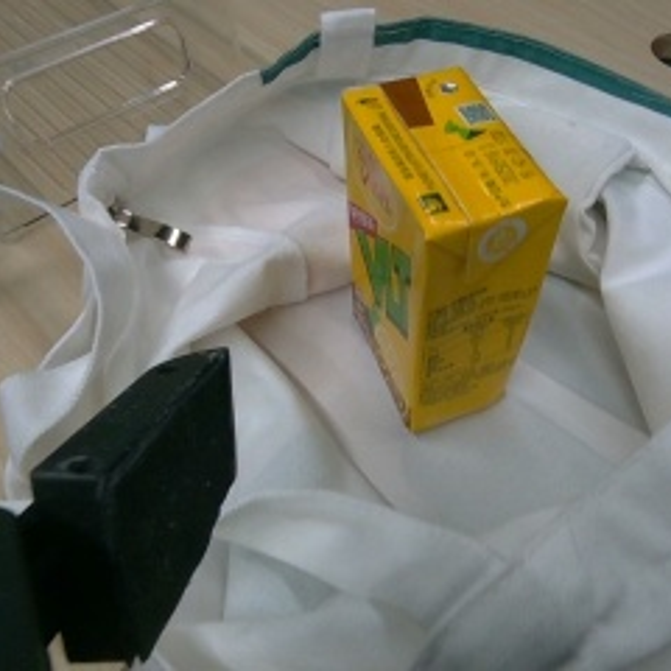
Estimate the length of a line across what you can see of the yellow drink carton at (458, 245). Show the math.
Physical size ~ 11.8 cm
Edges: (448, 68), (469, 411)
Size in pixels = sqrt((469 - 448)**2 + (411 - 68)**2) = 344 px
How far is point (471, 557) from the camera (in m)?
0.14
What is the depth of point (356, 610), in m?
0.14
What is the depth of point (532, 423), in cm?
23.6
